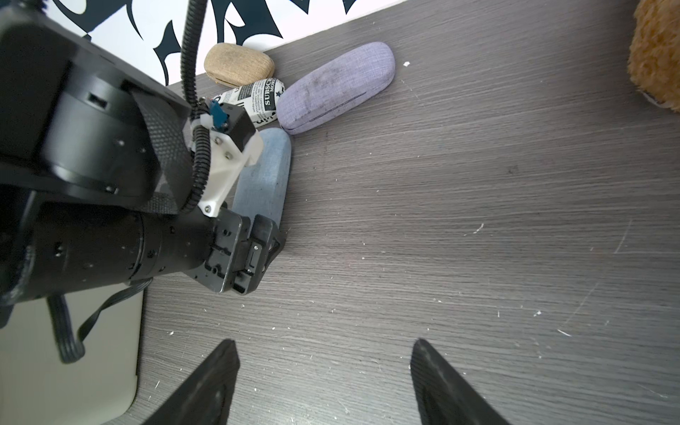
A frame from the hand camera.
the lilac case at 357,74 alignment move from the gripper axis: Right by 33 millimetres; up by 101 millimetres.
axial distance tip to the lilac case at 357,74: 262 millimetres.
